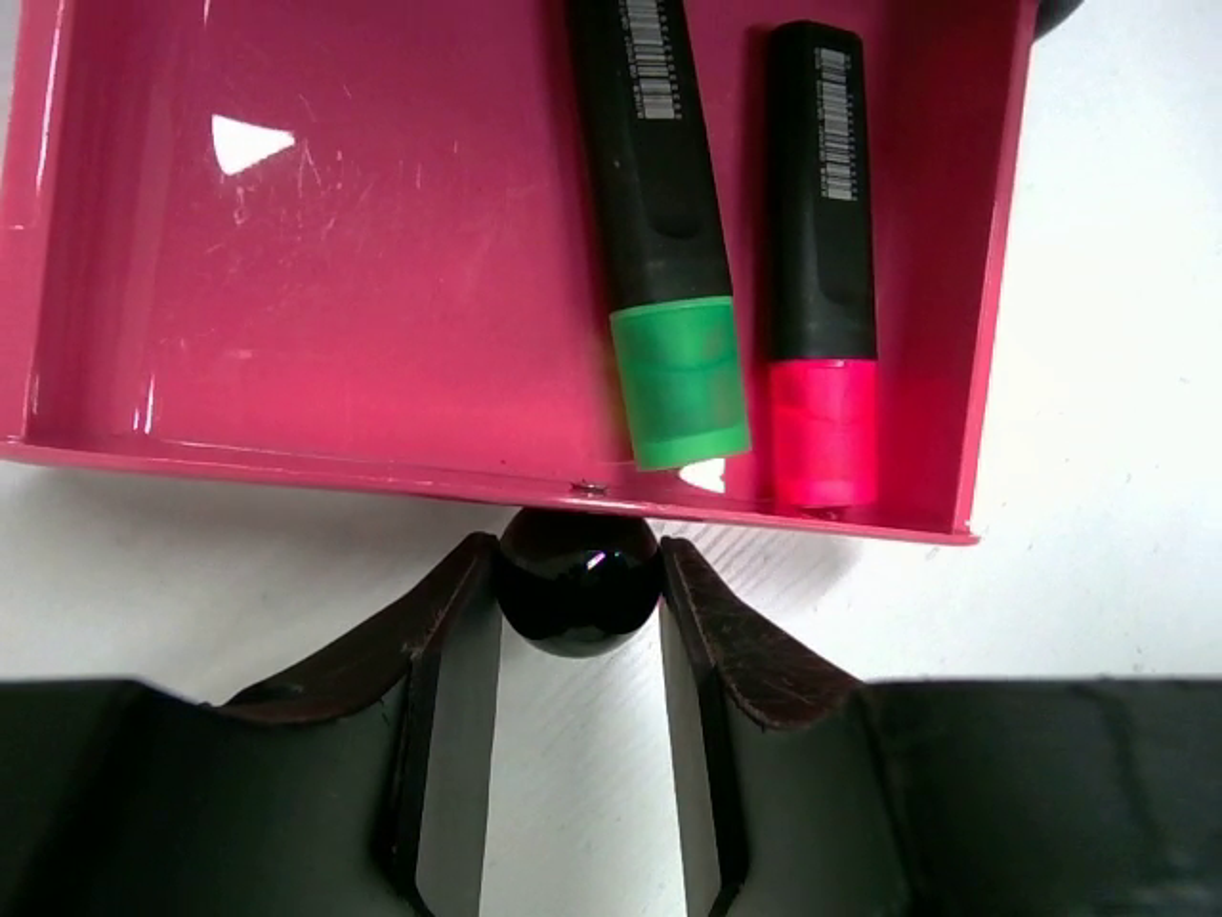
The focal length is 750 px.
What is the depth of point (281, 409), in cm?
13.2
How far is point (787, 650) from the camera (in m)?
0.09
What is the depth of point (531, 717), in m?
0.16
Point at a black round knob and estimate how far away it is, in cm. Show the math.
Pixel: (579, 589)
Edges: (571, 653), (583, 514)
Apparent size = √((583 - 571)² + (653 - 514)²) = 140 px
Physical size ≈ 2.4 cm
Distance from the camera = focal length · physical size / apparent size = 750 · 2.4 / 140 = 12.9 cm
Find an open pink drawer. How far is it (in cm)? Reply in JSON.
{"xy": [382, 249], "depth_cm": 14.1}
